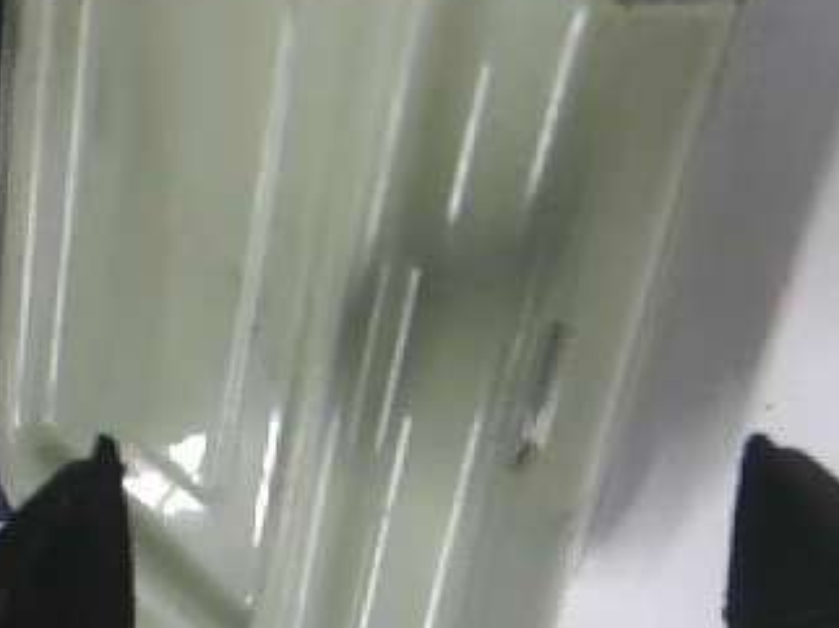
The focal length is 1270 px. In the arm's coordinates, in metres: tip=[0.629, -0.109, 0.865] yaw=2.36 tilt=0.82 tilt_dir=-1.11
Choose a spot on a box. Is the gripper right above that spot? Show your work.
Box: at (332, 196)
Spot straight below the gripper: (801, 364)
Offset right in the picture ≈ -0.025 m
Offset up in the picture ≈ 0.027 m
Picture right, in the arm's axes = (cos(yaw), sin(yaw)) = (cos(2.36), sin(2.36)) = (-0.710, 0.704)
Picture up, in the arm's axes = (-sin(yaw), cos(yaw)) = (-0.704, -0.710)
Move = offset right * picture right + offset up * picture up = -0.025 * (-0.710, 0.704) + 0.027 * (-0.704, -0.710) = (-0.001, -0.037) m
Goal = tip + move = (0.629, -0.109) + (-0.001, -0.037) = (0.628, -0.146) m
Length of the move = sqrt((-0.001)^2 + (-0.037)^2) = 0.037 m
Lined up (within 0.02 m)? 0.037 >= 0.02, so no
